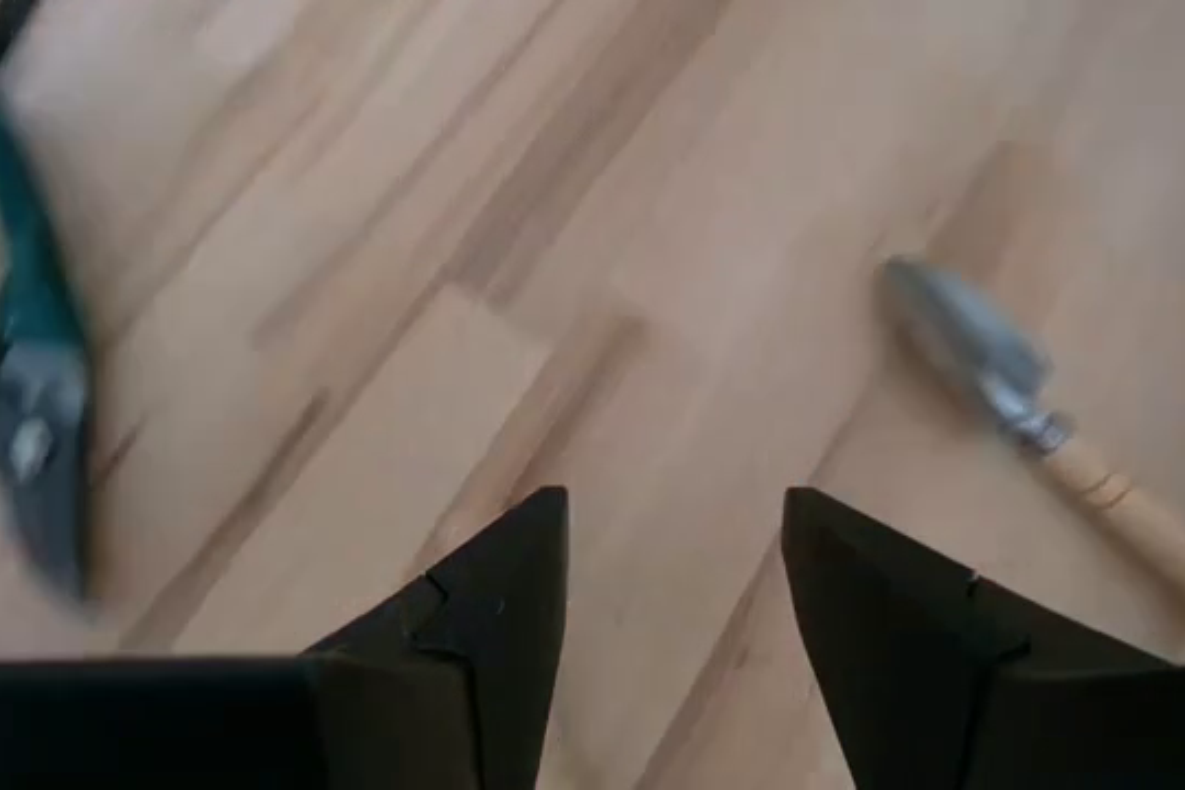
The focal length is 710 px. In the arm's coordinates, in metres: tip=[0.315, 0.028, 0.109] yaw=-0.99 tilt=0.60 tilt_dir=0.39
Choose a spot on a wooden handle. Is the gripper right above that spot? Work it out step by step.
Wooden handle: at (1142, 521)
Where the gripper would land: (603, 551)
Error right in the image ~ 0.173 m
Error up in the image ~ 0.008 m
Image right, in the arm's axes = (cos(yaw), sin(yaw)) = (cos(-0.99), sin(-0.99)) = (0.549, -0.836)
Image up, in the arm's axes = (-sin(yaw), cos(yaw)) = (0.836, 0.549)
Move = error right * image right + error up * image up = 0.173 * (0.549, -0.836) + 0.008 * (0.836, 0.549) = (0.102, -0.140) m
Goal = tip + move = (0.315, 0.028) + (0.102, -0.140) = (0.417, -0.112) m
Length of the move = sqrt(0.102**2 + (-0.140)**2) = 0.173 m
Lined up (within 0.02 m)? 0.173 >= 0.02, so no
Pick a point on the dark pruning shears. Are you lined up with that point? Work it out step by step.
Dark pruning shears: at (7, 376)
Where the gripper would land: (603, 551)
Error right in the image ~ -0.173 m
Error up in the image ~ 0.048 m
Image right, in the arm's axes = (cos(yaw), sin(yaw)) = (cos(-0.99), sin(-0.99)) = (0.549, -0.836)
Image up, in the arm's axes = (-sin(yaw), cos(yaw)) = (0.836, 0.549)
Move = error right * image right + error up * image up = -0.173 * (0.549, -0.836) + 0.048 * (0.836, 0.549) = (-0.055, 0.171) m
Goal = tip + move = (0.315, 0.028) + (-0.055, 0.171) = (0.260, 0.199) m
Length of the move = sqrt((-0.055)**2 + 0.171**2) = 0.180 m
Lined up (within 0.02 m)? 0.180 >= 0.02, so no
